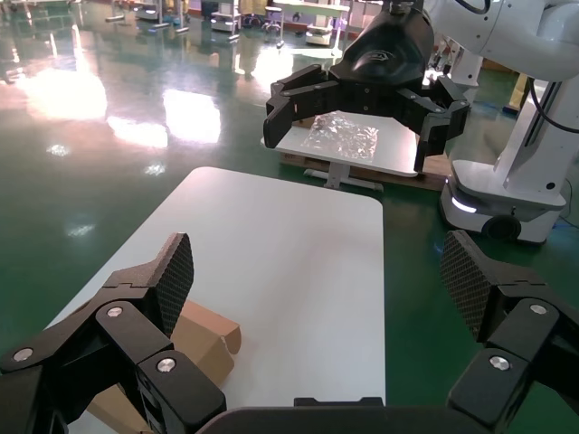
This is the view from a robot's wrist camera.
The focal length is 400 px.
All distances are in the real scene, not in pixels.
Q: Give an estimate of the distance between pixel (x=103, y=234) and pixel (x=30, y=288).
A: 20.4 cm
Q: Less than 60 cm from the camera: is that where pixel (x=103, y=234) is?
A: nope
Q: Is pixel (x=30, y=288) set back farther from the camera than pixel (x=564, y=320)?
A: yep
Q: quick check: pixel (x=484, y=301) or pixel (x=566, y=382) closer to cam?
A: pixel (x=566, y=382)
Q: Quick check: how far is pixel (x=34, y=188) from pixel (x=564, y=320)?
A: 126.1 cm
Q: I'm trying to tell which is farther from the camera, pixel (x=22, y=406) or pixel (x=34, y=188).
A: pixel (x=34, y=188)
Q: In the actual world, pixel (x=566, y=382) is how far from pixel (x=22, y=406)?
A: 12.6 cm
